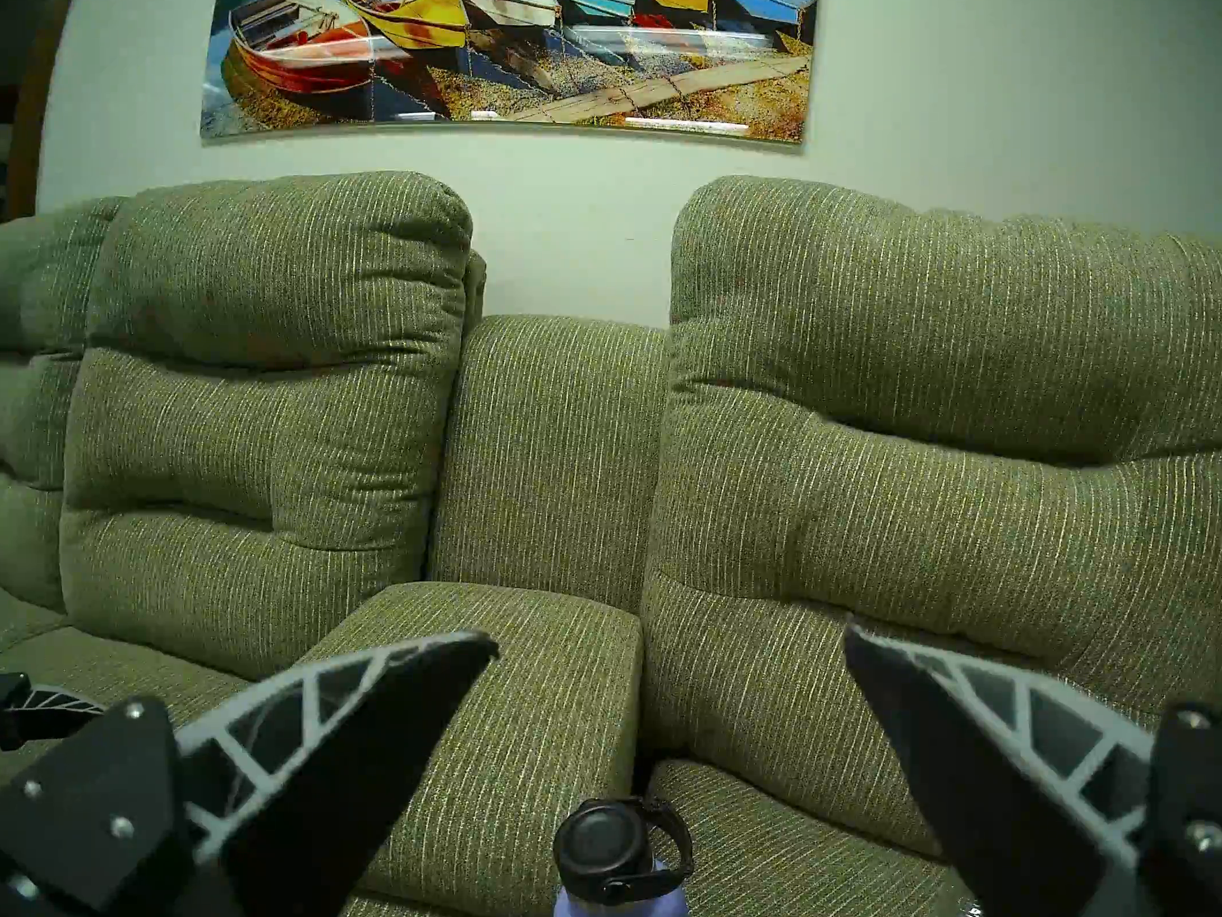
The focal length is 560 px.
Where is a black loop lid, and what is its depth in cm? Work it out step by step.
Pixel: (602, 845)
Endpoints: (616, 799), (629, 901)
Size in the image = √((629 − 616)² + (901 − 799)²) = 103 px
Actual size ≈ 4.8 cm
Depth = focal length × actual size ÷ size in the image = 560 × 4.8 ÷ 103 = 26.1 cm
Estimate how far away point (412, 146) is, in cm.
92.9
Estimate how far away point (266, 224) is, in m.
0.60
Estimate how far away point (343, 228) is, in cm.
61.3
